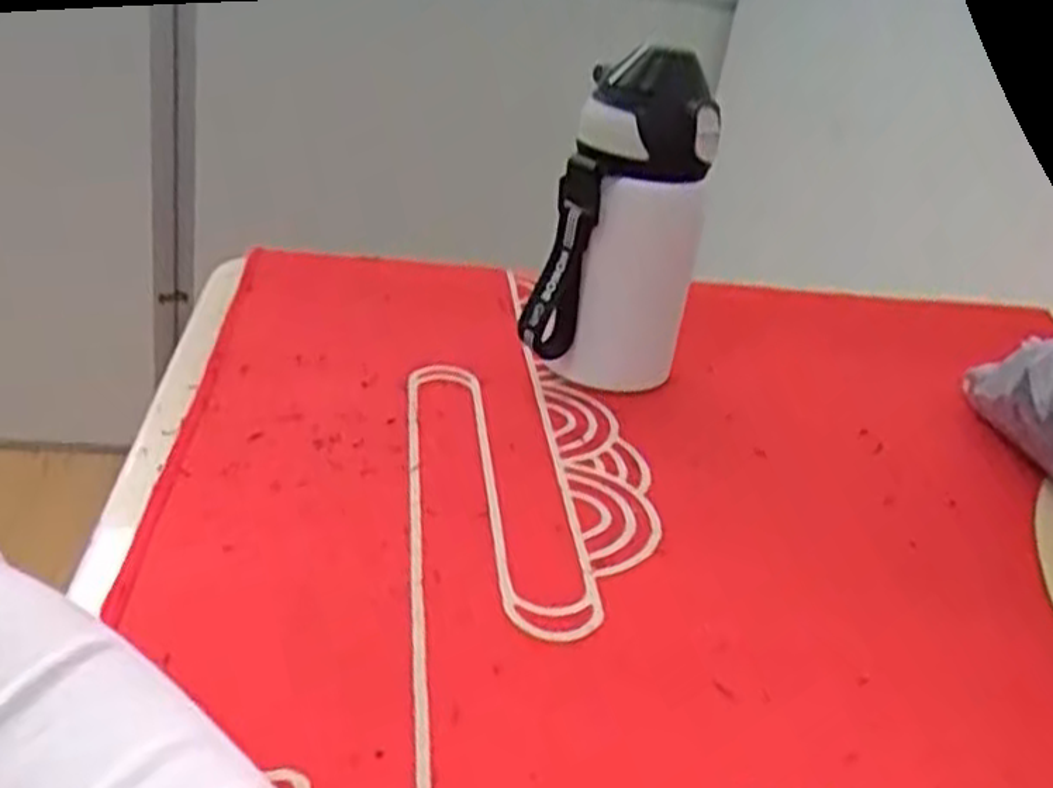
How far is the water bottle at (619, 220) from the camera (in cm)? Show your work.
Edge pixels: (661, 45), (584, 387)
Physical span ≈ 18.2 cm
Apparent span = √((661 − 584)² + (387 − 45)²) = 351 px
Focal length ≈ 980 px
Depth = focal length × physical span ÷ apparent span = 980 × 18.2 ÷ 351 = 50.8 cm
